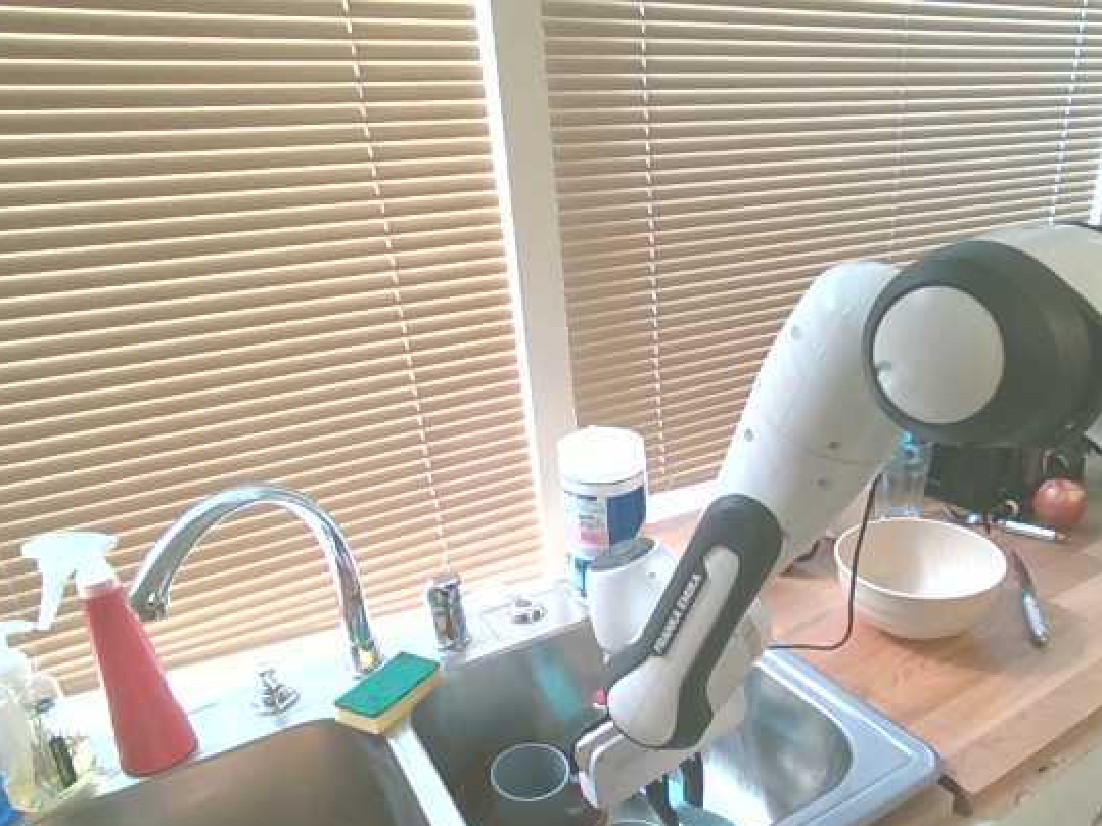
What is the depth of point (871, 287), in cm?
51.0
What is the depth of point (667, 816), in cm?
87.5
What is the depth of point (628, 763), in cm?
81.8
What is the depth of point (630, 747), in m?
0.815
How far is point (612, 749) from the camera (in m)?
0.801
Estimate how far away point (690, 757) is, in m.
0.873
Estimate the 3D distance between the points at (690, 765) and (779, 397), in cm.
48.4
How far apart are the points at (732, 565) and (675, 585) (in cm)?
5.3
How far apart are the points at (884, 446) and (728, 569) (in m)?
0.137
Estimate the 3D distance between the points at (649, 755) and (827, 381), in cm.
47.0
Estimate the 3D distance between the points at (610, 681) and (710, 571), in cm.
15.1
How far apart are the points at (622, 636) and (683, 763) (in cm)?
19.7
